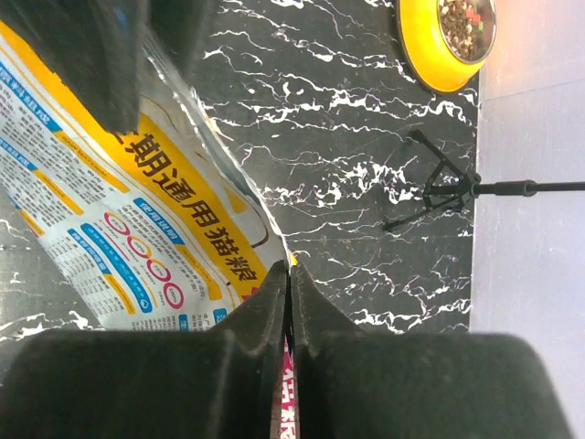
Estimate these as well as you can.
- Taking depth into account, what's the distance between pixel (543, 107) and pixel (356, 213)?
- 353 millimetres
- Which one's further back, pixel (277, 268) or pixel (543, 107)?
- pixel (543, 107)
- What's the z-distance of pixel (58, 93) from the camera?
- 161 millimetres
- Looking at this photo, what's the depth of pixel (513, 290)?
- 605 millimetres
